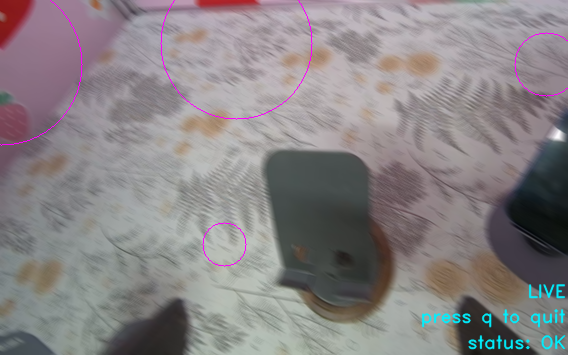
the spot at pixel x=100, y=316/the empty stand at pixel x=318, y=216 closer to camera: empty stand at pixel x=318, y=216
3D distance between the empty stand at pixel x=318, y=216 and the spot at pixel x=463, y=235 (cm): 14.8
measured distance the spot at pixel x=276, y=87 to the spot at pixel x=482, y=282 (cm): 32.3
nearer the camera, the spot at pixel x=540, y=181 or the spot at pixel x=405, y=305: spot at pixel x=540, y=181
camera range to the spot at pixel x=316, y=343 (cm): 24.3
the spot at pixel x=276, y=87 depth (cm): 39.7
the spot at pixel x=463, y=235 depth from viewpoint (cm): 23.1
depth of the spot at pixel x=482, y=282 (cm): 21.2
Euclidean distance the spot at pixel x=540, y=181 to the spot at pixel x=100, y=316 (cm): 42.4
